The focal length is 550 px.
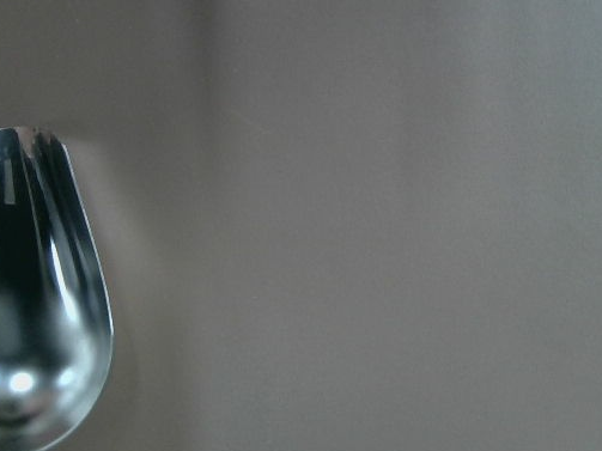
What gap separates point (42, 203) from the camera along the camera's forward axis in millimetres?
253

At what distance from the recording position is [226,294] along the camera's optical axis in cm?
27.8

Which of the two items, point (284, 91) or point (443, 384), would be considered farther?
point (443, 384)

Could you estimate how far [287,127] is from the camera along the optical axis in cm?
26.9

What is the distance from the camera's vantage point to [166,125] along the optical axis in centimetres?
26.6

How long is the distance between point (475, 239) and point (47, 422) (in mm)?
219

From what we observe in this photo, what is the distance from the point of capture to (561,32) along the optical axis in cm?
27.1

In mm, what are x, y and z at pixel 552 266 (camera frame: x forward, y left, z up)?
(285, -128, -21)

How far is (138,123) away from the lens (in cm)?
26.5

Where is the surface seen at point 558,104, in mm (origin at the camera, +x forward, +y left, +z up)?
(275, -128, 60)

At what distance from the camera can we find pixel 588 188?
0.28m

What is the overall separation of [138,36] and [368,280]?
16.4 cm

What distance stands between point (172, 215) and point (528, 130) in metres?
0.18

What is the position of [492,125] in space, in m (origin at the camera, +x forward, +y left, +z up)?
(0.275, -0.095, 0.050)

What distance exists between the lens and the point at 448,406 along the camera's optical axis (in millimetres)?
291

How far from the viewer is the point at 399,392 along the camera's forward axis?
0.948 ft

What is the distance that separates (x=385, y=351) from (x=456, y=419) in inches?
2.05

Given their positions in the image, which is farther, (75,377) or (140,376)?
(140,376)

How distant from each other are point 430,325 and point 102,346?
0.16 m

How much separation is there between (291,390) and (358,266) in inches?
2.84

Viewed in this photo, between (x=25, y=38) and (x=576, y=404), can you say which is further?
(x=576, y=404)
